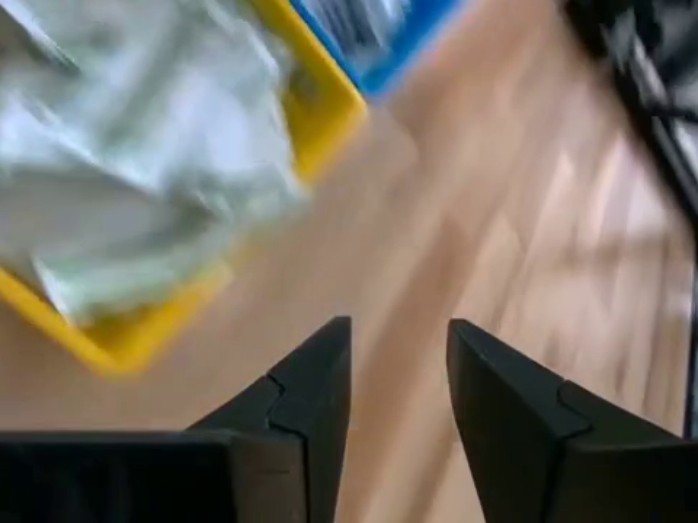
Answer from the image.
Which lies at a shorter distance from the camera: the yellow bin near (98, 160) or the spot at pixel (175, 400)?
The yellow bin near (98, 160).
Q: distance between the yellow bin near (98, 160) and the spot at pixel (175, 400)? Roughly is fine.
101 mm.
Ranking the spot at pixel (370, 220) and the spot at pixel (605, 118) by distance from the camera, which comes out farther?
The spot at pixel (605, 118).
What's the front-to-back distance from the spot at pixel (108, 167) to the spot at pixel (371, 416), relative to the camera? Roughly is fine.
111 mm.
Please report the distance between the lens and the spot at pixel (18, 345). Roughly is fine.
165 mm.
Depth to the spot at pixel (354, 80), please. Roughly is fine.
214 mm.
